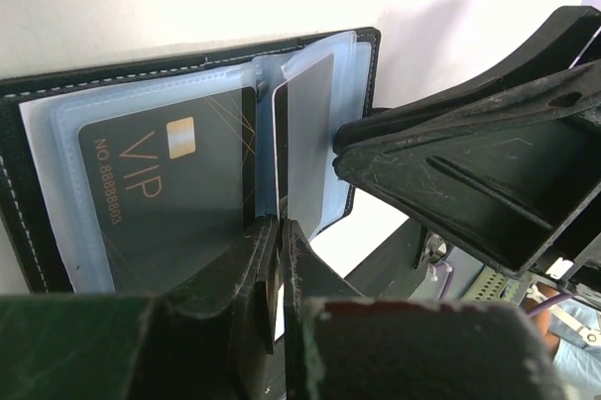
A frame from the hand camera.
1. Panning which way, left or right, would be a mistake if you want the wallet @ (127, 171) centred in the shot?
right
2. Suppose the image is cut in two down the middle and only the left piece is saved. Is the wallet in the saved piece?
yes
